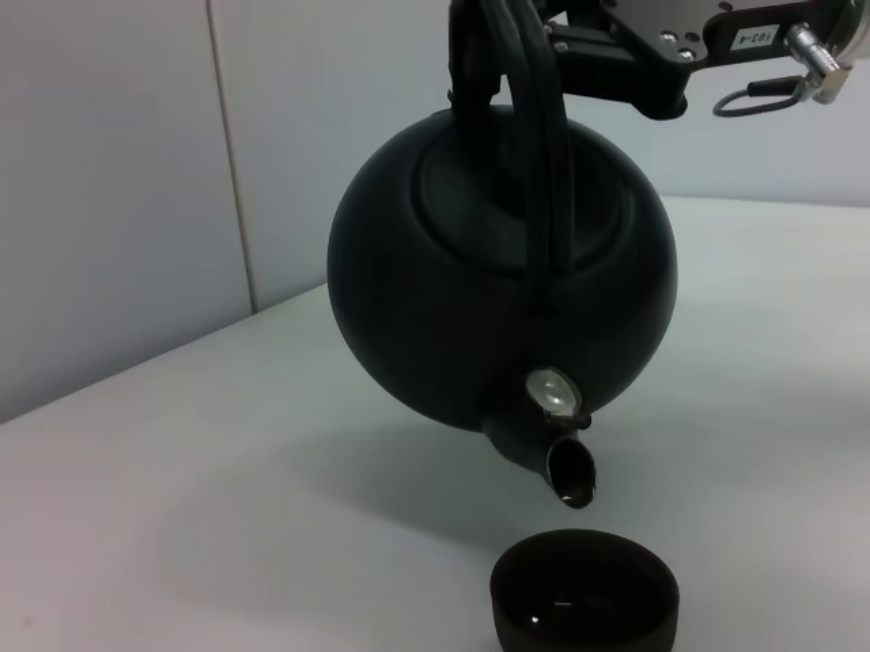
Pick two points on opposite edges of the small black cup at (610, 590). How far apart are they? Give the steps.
Actual size ~ 4.9 cm
Edge pixels: (491, 590), (677, 590)
Size in the image = 677 - 491 = 186 px
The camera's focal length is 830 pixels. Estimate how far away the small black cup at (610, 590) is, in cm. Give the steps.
Distance from the camera = focal length * actual size / size in the image = 830 * 4.9 / 186 = 21.9 cm
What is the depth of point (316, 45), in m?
0.561
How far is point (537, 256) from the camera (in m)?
0.227
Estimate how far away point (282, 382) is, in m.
0.444
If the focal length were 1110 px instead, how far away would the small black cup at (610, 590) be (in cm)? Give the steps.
Distance from the camera = focal length * actual size / size in the image = 1110 * 4.9 / 186 = 29.2 cm
